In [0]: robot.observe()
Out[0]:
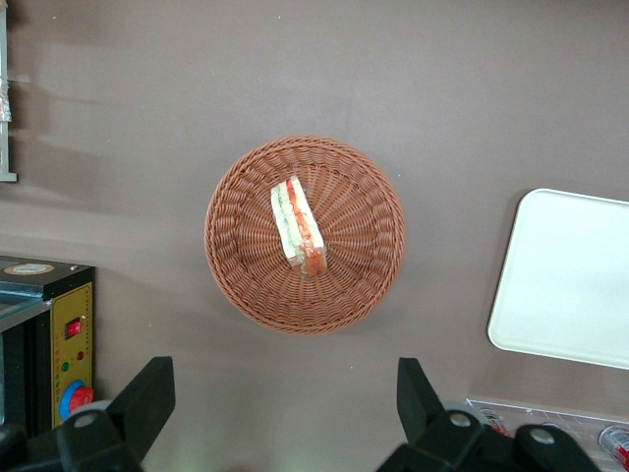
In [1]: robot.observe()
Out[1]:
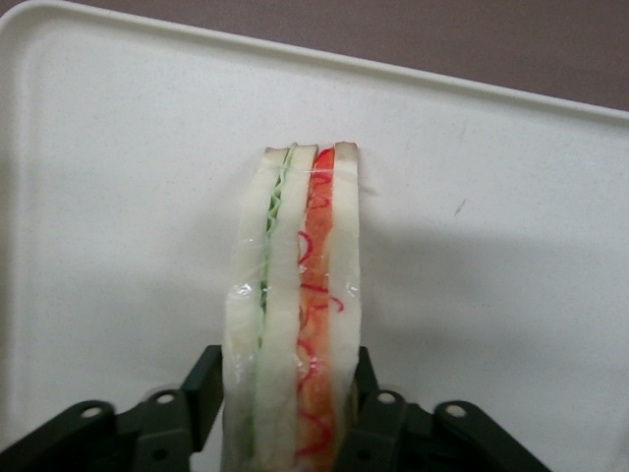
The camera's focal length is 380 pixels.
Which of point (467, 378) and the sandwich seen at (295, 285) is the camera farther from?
My answer is point (467, 378).
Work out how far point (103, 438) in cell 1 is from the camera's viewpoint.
It's 10.3 centimetres away.
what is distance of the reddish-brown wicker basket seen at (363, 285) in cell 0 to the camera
That's 59.1 centimetres.
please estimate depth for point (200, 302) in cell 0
63.5 centimetres, roughly.
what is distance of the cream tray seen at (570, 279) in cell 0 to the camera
I'd say 60.4 centimetres.
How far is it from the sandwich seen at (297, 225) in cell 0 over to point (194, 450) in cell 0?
Best guess: 47.8 centimetres.
